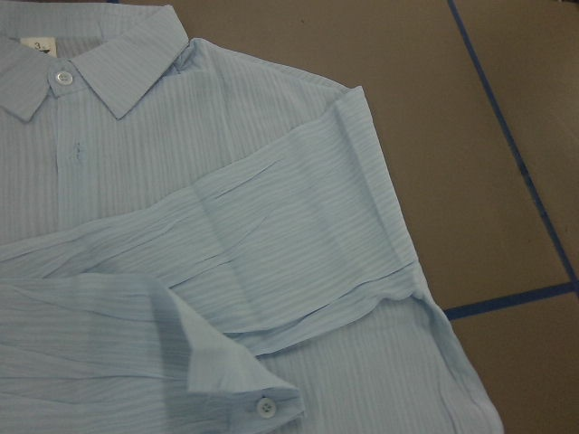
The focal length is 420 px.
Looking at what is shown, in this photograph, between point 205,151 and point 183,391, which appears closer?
point 183,391

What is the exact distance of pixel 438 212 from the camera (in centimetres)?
39.8

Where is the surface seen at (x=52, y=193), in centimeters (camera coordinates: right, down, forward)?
(-17.0, -1.8, 30.2)

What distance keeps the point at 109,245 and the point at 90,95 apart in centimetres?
13.0

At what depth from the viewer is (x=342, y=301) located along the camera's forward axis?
33.0 centimetres

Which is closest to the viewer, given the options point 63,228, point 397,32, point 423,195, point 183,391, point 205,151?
point 183,391

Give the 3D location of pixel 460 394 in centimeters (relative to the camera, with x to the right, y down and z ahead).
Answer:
(13.4, 13.7, 32.9)

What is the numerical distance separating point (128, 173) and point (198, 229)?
69mm

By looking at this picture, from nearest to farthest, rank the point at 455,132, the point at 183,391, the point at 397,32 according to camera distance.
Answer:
the point at 183,391
the point at 455,132
the point at 397,32

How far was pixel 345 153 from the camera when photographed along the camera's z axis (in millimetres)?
392

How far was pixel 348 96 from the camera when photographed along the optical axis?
0.412 meters

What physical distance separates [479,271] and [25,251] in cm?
36.6

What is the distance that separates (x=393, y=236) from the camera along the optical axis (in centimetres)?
37.1

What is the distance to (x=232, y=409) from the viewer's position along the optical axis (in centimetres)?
27.7

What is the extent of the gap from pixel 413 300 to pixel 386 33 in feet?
1.001

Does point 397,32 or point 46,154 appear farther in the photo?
point 397,32

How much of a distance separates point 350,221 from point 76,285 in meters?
0.217

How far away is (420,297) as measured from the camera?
347 millimetres

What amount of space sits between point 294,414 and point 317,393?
22mm

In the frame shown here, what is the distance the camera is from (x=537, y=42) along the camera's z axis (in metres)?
0.559

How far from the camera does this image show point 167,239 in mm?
313

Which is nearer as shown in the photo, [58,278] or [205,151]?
[58,278]

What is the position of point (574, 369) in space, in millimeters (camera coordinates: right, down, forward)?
(254, 134, 374)
